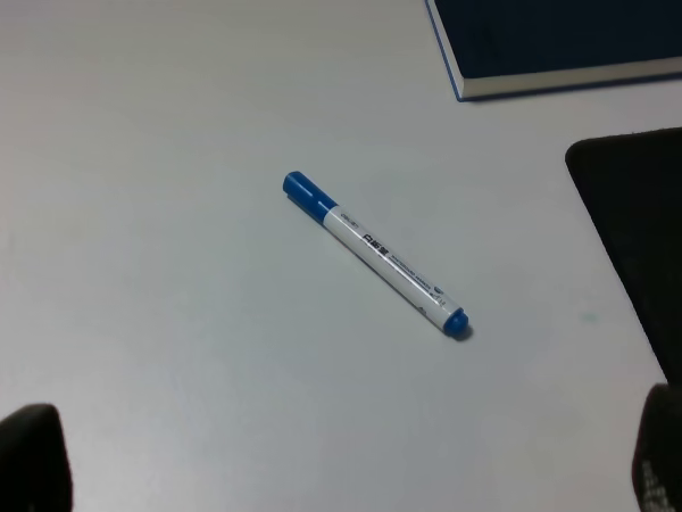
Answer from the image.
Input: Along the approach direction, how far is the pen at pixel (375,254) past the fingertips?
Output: about 25.6 centimeters
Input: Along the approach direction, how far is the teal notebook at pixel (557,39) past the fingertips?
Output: about 40.6 centimeters
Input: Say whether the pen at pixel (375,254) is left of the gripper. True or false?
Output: false
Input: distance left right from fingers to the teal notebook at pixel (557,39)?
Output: right by 16.0 centimeters
